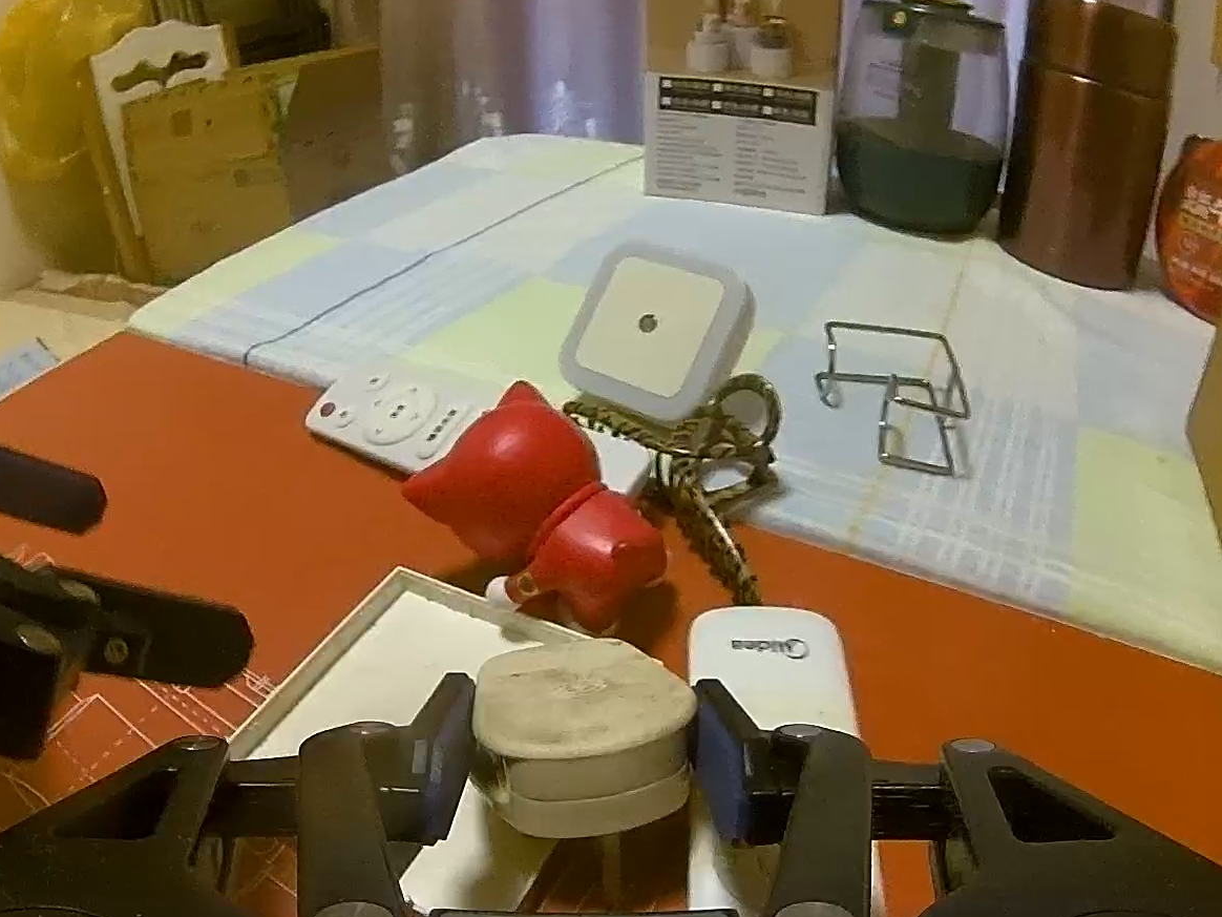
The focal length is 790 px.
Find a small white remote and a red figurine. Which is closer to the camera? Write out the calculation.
Small white remote: pixel (401, 418), depth ≈ 28.8 cm
Red figurine: pixel (518, 488), depth ≈ 20.7 cm
Depths: 20.7 < 28.8
Closer to the camera: red figurine
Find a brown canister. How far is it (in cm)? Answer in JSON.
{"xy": [1095, 77], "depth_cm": 35.4}
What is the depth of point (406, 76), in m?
1.576
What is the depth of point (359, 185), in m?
1.172
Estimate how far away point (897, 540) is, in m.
0.243
